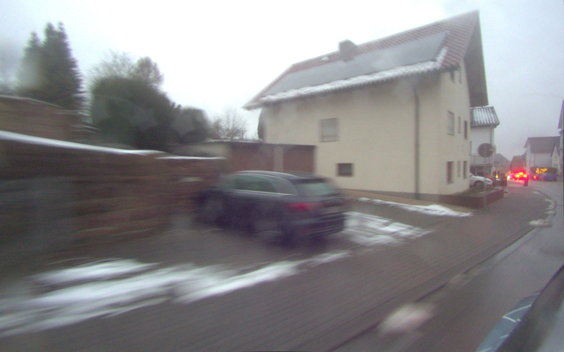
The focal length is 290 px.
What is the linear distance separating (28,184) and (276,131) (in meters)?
16.0

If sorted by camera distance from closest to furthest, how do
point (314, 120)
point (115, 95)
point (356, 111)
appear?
1. point (115, 95)
2. point (356, 111)
3. point (314, 120)

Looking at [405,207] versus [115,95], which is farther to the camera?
[405,207]

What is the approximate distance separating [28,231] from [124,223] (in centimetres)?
144

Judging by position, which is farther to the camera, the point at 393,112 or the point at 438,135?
the point at 393,112

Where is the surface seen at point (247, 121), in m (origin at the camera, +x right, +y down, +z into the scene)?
(-7.50, -11.92, 70.11)

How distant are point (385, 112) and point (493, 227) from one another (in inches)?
324

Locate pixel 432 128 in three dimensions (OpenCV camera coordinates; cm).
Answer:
(716, -196, 1355)

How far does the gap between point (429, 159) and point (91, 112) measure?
13.5 meters

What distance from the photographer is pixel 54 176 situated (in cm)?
466

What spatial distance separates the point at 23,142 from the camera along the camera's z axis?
4.58m

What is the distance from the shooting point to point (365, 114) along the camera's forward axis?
1563cm

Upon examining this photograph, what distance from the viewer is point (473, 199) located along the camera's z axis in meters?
12.6

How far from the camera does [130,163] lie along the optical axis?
5.81 m

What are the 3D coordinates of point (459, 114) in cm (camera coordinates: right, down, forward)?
(1024, -317, 1651)

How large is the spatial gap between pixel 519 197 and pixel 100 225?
71.0 feet

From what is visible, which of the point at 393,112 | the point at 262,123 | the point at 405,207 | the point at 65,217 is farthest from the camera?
the point at 262,123

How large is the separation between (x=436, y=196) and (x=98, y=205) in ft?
44.0

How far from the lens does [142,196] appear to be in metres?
6.00

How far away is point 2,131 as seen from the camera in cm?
499

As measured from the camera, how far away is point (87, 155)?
5.26m

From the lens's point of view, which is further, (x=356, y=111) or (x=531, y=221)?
(x=356, y=111)

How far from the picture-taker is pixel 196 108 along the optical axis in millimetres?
17233
